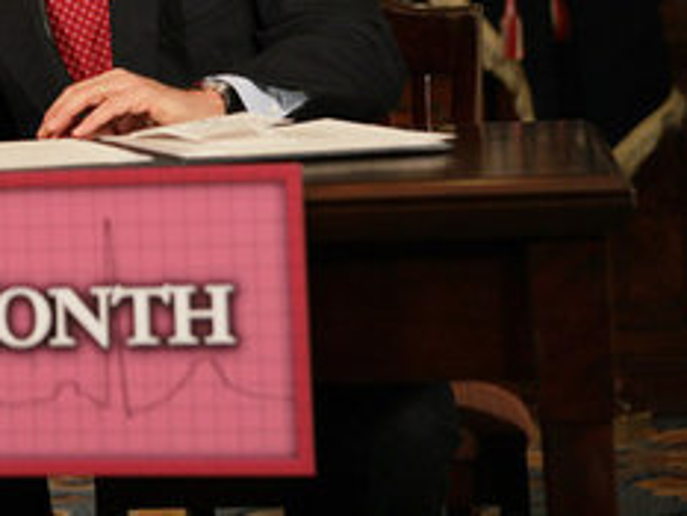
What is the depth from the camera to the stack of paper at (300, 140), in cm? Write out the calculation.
Edges: (103, 138), (454, 138)
Real size across the view ≈ 30.6 cm
Size in pixels = 454 − 103 = 351 px
Focal length ≈ 3700 px
Distance = focal length × real size / size in pixels = 3700 × 30.6 / 351 = 322.6 cm
